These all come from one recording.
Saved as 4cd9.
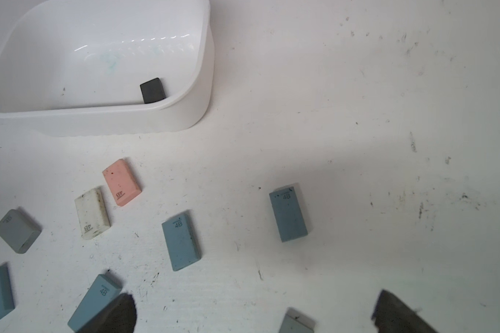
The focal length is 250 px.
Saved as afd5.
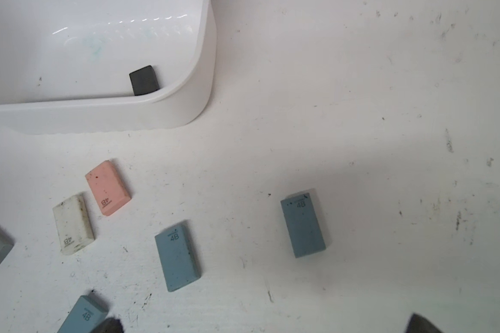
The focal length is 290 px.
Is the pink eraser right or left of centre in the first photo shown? left
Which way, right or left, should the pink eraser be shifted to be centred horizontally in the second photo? right
